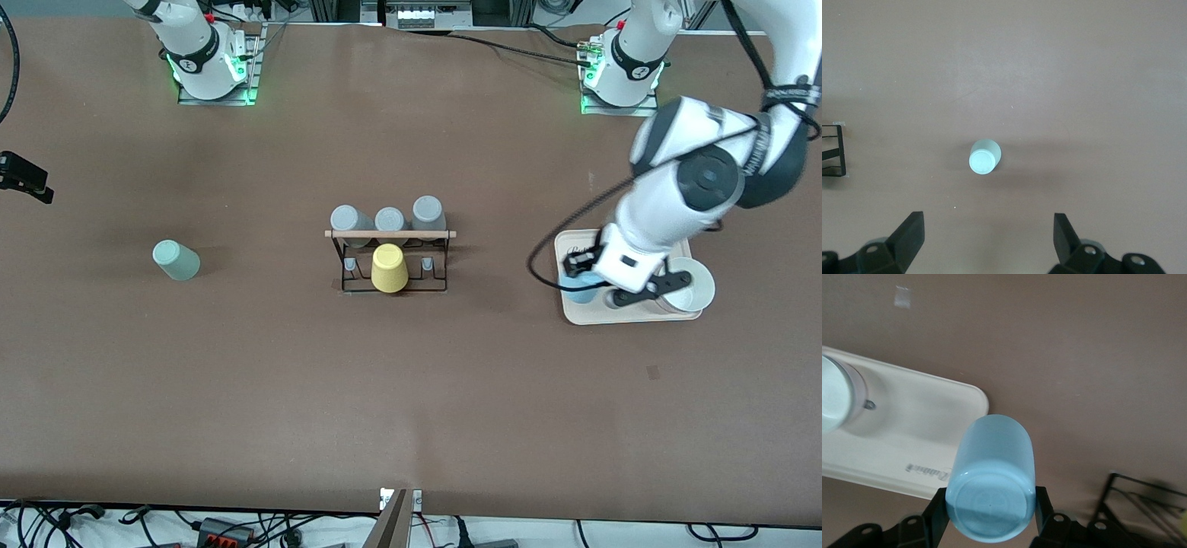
Guess how far the point at (987, 180) is from the lens.
0.564 m

Does the mint cup located at (984, 158) or the point at (986, 210) sit farther from the camera?
The point at (986, 210)

How far from the mint cup located at (984, 158) is the point at (1146, 230)?
0.477 m

What depth would a depth sensor at the camera report for the point at (1097, 105)?
0.530 m

If you stretched a string from the point at (1097, 105) straight to the point at (1121, 51), how long would it be?
0.134 m

